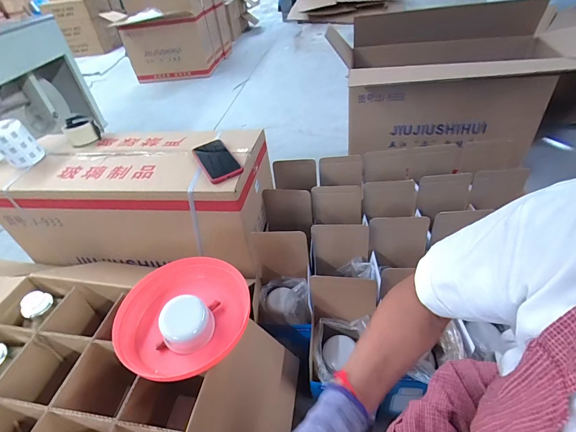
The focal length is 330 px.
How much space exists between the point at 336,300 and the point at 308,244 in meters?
0.148

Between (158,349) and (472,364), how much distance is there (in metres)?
0.516

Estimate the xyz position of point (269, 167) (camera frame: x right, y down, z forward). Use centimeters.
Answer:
(-5.9, -14.9, 101.0)

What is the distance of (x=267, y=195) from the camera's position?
0.900 meters

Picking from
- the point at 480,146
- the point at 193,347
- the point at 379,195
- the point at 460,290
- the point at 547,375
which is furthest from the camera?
the point at 480,146

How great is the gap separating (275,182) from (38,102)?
167.2 centimetres

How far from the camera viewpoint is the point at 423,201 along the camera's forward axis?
0.918 m

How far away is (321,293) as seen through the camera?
68.3cm

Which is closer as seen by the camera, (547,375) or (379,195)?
(547,375)

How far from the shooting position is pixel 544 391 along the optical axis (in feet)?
0.746

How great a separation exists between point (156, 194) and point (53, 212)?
12.84 inches

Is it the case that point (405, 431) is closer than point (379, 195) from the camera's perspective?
Yes

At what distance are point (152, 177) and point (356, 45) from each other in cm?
121.0

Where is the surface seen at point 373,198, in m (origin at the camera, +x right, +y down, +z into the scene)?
(0.235, -0.049, 0.899)

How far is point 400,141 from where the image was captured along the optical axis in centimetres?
142.6

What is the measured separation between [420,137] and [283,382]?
1165 mm

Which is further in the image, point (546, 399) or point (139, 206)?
point (139, 206)

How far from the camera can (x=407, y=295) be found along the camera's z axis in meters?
0.381

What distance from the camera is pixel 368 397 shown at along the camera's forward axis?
313mm

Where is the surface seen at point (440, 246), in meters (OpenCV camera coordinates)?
(0.177, 0.035, 0.378)

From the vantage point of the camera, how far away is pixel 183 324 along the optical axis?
52.9 cm

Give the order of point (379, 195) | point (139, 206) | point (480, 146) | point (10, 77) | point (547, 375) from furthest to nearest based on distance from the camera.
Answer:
1. point (10, 77)
2. point (480, 146)
3. point (379, 195)
4. point (139, 206)
5. point (547, 375)

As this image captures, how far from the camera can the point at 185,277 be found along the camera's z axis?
645 millimetres
